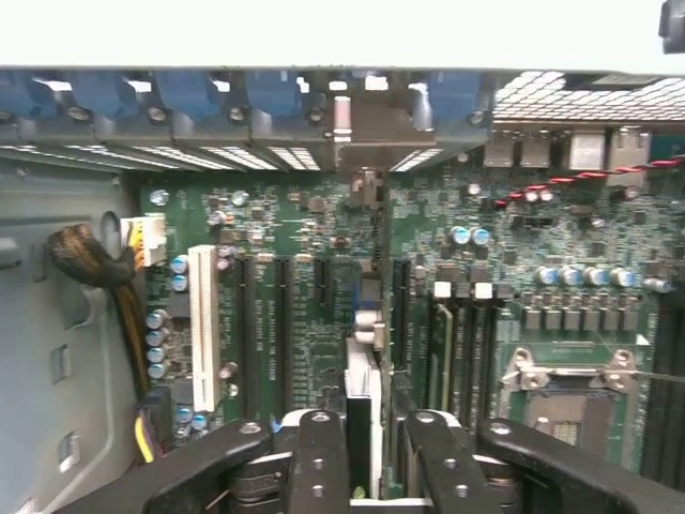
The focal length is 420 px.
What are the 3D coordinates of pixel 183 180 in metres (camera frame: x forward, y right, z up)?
(0.218, -0.082, 0.042)

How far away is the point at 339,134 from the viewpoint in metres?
0.110

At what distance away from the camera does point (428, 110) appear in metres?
0.108

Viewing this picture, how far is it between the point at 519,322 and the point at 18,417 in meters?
0.227

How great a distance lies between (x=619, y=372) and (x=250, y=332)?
0.657 ft

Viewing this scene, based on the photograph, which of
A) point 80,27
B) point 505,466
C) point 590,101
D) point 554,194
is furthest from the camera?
point 554,194

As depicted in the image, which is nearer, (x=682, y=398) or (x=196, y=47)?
(x=196, y=47)

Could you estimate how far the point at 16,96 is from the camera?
0.316 ft

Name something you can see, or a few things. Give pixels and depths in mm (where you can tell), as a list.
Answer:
- gpu [363, 411]
- motherboard [290, 311]: 225 mm

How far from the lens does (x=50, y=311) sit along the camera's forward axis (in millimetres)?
165

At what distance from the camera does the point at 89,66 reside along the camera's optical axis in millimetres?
67

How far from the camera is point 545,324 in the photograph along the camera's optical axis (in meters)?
0.223

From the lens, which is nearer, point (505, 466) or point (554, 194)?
point (505, 466)

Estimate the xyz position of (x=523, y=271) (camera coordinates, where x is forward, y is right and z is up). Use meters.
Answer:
(0.224, 0.097, -0.005)

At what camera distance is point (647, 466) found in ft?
0.777

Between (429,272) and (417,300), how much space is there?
0.053 feet

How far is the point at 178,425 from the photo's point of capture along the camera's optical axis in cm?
22.9

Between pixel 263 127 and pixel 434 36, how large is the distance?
55 millimetres
